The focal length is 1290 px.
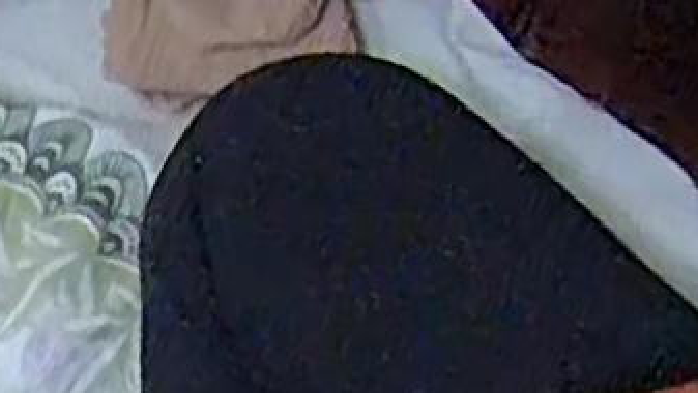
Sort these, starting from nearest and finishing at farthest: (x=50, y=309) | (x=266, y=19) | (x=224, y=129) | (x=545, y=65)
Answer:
(x=224, y=129) → (x=50, y=309) → (x=266, y=19) → (x=545, y=65)

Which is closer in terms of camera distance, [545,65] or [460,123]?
[460,123]

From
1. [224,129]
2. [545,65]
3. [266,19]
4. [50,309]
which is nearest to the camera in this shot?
[224,129]

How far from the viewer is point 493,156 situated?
1.461ft

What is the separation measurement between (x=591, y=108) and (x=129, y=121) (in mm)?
210

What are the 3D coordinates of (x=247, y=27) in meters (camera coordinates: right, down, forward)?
(-0.045, -0.075, 0.575)

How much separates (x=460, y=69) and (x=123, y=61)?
0.533 feet

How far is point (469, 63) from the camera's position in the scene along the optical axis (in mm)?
629

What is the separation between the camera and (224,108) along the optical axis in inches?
17.03

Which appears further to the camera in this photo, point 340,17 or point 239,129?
point 340,17

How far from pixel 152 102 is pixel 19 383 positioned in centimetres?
14.9

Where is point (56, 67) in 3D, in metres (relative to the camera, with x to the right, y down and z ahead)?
(-0.136, -0.061, 0.595)

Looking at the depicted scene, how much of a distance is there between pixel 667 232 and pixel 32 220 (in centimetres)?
27.6

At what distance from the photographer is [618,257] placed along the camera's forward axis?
17.32 inches

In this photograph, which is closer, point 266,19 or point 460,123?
point 460,123

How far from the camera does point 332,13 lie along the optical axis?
2.001ft

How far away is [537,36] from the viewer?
62.4 cm

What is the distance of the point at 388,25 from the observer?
634 mm

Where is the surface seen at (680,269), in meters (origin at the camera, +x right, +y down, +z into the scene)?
(0.141, 0.031, 0.571)

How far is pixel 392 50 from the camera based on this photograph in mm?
633

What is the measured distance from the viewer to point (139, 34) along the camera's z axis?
1.928 ft

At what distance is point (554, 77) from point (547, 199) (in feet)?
0.592

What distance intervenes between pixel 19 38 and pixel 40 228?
0.385 ft
